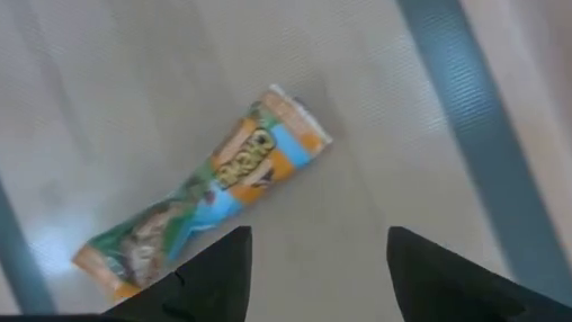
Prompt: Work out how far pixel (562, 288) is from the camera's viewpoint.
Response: Around 16.5 cm

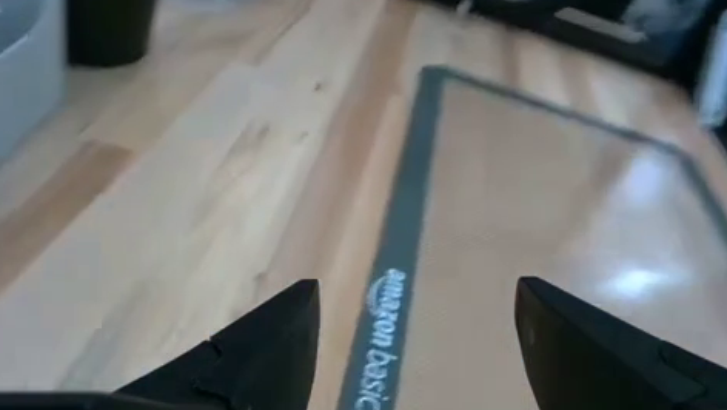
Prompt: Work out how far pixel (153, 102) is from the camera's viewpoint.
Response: Around 34.3 cm

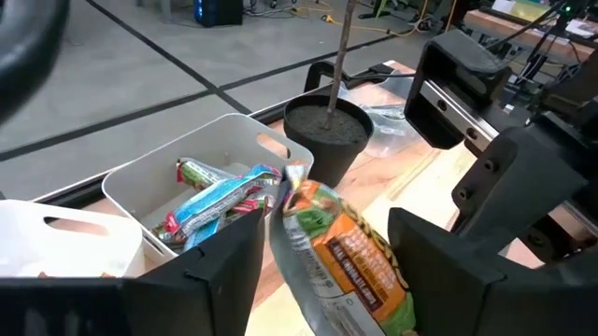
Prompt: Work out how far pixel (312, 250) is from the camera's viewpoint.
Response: Around 8.7 cm

